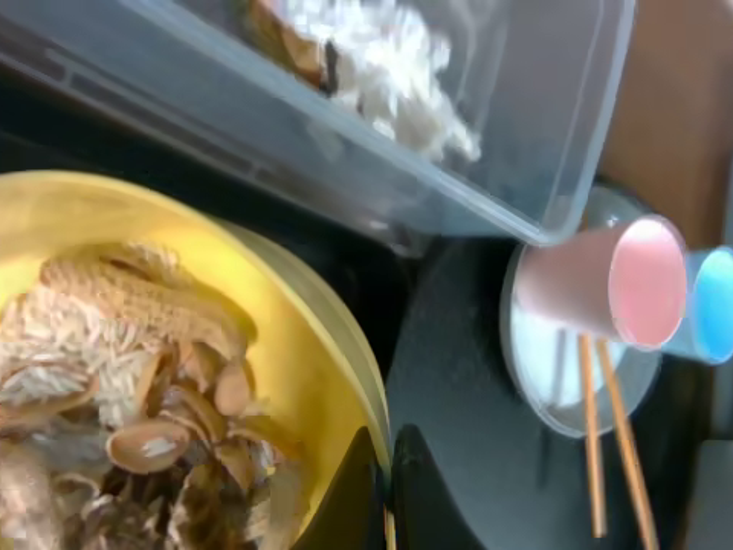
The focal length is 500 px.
The camera sees the spot at [312, 236] at a depth of 27 centimetres.
The spot at [43, 26] and the spot at [602, 159] are 39 centimetres apart.
The estimated depth of the spot at [486, 93] from the camera is 32 centimetres.
